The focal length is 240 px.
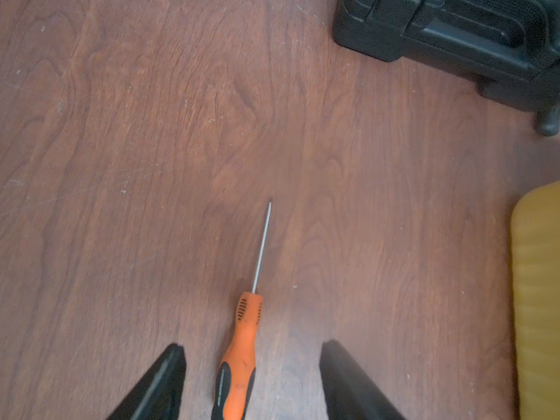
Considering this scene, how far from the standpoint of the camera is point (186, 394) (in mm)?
159

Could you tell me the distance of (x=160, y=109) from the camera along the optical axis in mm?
193

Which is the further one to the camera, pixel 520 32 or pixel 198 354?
pixel 520 32

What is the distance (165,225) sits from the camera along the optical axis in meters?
0.18

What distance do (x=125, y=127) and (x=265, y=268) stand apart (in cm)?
15.8

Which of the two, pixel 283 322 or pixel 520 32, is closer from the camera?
pixel 283 322

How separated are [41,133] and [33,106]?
2.4 centimetres

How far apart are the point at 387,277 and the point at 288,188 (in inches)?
4.29

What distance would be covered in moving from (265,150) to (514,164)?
0.809 feet

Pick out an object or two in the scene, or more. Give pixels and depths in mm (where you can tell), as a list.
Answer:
- yellow storage box (553,291)
- black tool case (470,36): 217 mm

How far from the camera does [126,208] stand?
17.2cm

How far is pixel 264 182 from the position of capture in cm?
20.0

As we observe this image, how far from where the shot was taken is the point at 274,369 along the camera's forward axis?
175 mm

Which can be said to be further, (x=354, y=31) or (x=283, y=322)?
(x=354, y=31)

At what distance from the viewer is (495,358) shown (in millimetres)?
215

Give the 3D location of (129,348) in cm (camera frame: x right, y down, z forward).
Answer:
(-10.8, 9.3, 15.5)

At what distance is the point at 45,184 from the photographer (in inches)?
6.38

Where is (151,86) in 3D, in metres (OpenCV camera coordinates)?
(-0.112, -0.100, 0.195)
